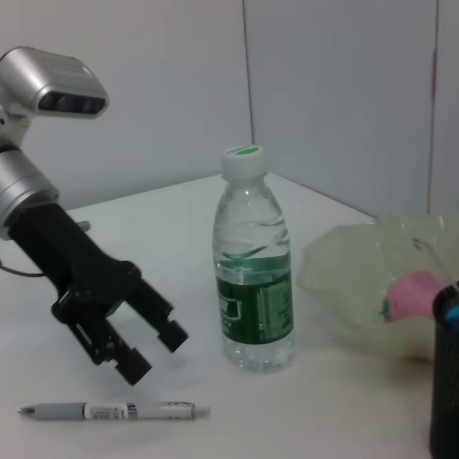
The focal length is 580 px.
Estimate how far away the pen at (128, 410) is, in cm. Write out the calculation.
Real size: about 14.9 cm
Endpoints: (18, 412), (209, 410)
Apparent size = sqrt((209 - 18)^2 + (412 - 410)^2) = 191 px
Depth = focal length * real size / apparent size = 580 * 14.9 / 191 = 45.2 cm
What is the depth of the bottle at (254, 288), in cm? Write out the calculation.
Real size: about 17.9 cm
Endpoints: (242, 146), (262, 370)
Apparent size = sqrt((262 - 242)^2 + (370 - 146)^2) = 225 px
Depth = focal length * real size / apparent size = 580 * 17.9 / 225 = 46.1 cm
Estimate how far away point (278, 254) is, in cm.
42.9
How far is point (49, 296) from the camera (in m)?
0.635
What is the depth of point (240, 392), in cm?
44.7
